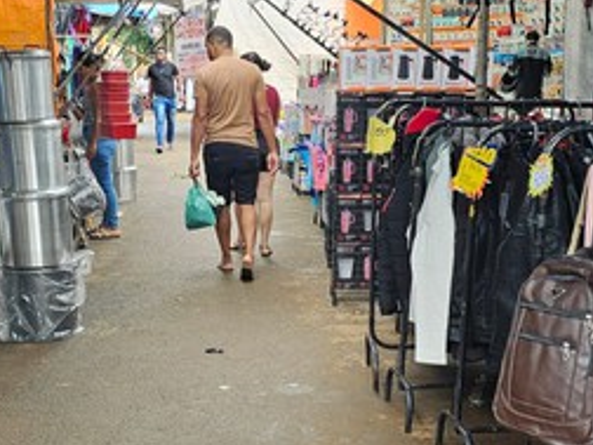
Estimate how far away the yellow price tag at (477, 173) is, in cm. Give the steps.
Opposite edges: (484, 145), (464, 197)
Physical size ≈ 22.3 cm
Size in pixels = √((484 − 464)² + (197 − 145)²) = 56 px
Focal length ≈ 1070 px
Distance = focal length × physical size ÷ size in pixels = 1070 × 22.3 ÷ 56 = 426.1 cm
